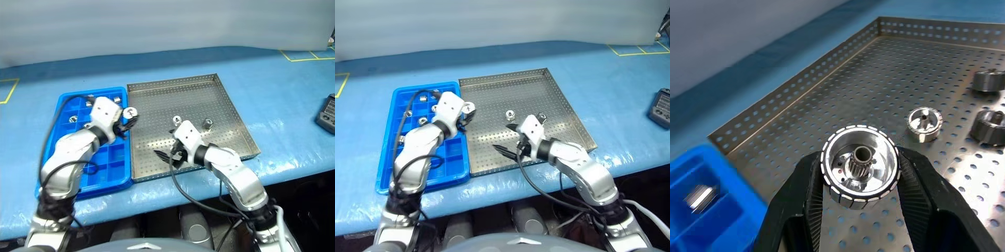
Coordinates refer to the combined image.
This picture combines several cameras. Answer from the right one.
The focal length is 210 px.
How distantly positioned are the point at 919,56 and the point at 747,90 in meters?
0.326

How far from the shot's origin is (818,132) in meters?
0.284

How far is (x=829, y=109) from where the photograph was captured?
1.029 ft

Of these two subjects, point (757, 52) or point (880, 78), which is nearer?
point (880, 78)

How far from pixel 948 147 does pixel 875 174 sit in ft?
0.555

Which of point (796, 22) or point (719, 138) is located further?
point (796, 22)

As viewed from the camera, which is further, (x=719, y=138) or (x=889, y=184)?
(x=719, y=138)

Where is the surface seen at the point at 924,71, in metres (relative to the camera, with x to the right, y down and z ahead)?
(0.138, -0.092, 0.332)

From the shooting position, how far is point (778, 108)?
32.0 cm

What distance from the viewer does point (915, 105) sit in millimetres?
284

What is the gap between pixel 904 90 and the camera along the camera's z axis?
31.1 centimetres

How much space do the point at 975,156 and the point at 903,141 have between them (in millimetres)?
75

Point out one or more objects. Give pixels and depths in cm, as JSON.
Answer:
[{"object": "metal rollers", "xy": [859, 165], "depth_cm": 9.3}]

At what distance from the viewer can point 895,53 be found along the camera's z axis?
0.387 m

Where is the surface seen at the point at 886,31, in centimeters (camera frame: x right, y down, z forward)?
(10.1, -20.5, 43.6)

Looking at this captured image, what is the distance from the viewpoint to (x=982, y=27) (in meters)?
0.333

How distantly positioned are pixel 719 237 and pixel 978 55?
1.418 feet

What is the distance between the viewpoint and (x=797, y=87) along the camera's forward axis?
0.335 meters
